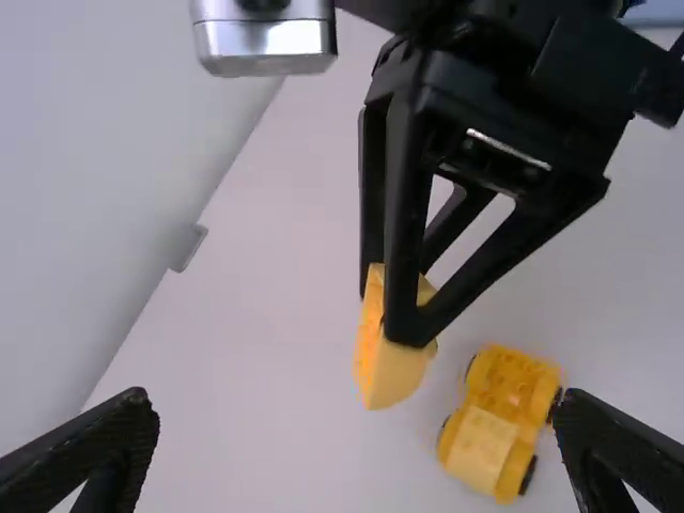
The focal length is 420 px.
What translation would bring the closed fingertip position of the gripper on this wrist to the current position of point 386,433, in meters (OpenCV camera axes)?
(0.027, 0.101, 0.232)

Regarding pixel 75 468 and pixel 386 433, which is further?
pixel 386 433

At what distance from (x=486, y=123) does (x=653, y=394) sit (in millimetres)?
259

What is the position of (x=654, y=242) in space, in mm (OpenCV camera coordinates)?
(224, -14, 305)

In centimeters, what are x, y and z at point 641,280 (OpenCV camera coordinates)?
(21.0, 1.4, 29.8)

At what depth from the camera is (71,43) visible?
0.402 meters

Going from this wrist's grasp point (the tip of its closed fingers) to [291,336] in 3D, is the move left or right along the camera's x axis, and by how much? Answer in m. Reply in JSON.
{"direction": "left", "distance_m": 0.058}

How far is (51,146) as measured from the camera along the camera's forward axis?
1.351 ft

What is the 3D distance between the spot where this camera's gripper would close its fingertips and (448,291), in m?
0.059

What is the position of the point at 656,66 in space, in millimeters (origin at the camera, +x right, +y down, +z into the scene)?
(73, -47, 99)

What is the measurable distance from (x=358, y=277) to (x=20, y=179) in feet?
1.114

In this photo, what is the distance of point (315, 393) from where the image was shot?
36.6 centimetres

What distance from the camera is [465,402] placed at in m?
0.295

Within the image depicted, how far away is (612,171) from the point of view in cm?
34.1

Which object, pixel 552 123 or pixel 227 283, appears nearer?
pixel 552 123

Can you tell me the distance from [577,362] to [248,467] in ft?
0.923

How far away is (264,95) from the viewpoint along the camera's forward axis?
603 mm

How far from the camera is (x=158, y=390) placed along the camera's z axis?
0.444 meters

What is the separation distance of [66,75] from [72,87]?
1.1 centimetres

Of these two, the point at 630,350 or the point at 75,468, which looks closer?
the point at 75,468

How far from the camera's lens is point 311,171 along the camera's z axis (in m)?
0.491

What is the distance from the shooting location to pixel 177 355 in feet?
1.490

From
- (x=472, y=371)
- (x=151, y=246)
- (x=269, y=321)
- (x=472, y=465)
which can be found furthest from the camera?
(x=151, y=246)

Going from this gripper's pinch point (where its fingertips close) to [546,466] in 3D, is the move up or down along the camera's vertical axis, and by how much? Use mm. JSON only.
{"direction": "down", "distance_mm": 102}

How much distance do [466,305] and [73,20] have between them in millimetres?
472

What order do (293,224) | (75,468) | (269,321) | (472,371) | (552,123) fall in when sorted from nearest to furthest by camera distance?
(75,468)
(552,123)
(472,371)
(269,321)
(293,224)

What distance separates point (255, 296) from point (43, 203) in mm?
234
